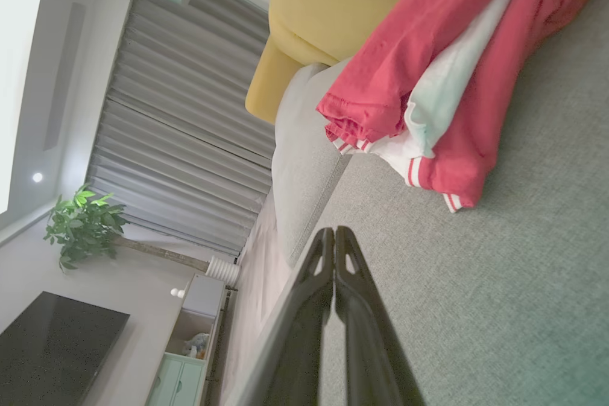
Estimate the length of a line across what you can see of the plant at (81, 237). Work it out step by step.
True size ≈ 80.5 cm
Endpoints: (69, 269), (98, 194)
Apparent size = √((98 - 69)² + (269 - 194)²) = 80 px
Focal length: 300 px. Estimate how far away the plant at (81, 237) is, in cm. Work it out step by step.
Distance from the camera = focal length · true size / apparent size = 300 · 80.5 / 80 = 301.9 cm
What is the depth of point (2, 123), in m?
2.286
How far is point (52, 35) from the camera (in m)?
2.463
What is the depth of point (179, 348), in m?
2.613
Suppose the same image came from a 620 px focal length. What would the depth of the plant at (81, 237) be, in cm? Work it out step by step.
Distance from the camera = focal length · true size / apparent size = 620 · 80.5 / 80 = 623.9 cm
